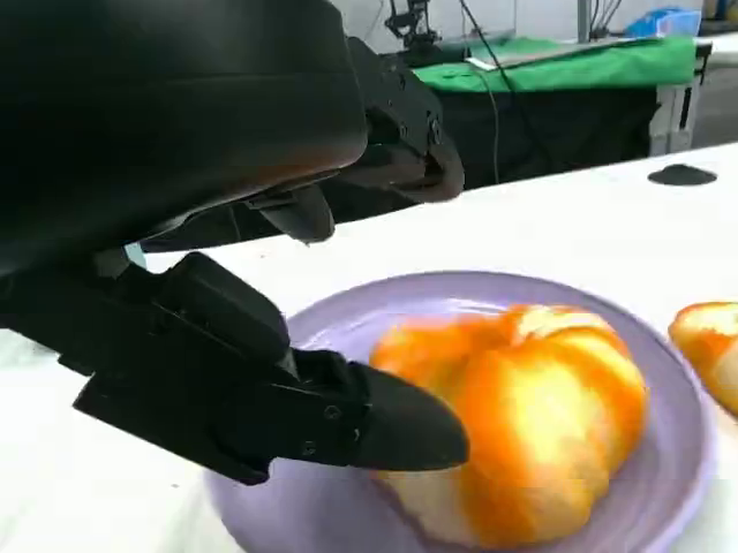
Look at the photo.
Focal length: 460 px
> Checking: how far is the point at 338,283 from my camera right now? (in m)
0.348 meters
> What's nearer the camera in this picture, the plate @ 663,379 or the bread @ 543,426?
the bread
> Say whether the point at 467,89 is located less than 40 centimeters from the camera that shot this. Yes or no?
no
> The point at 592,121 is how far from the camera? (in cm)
75.3 centimeters
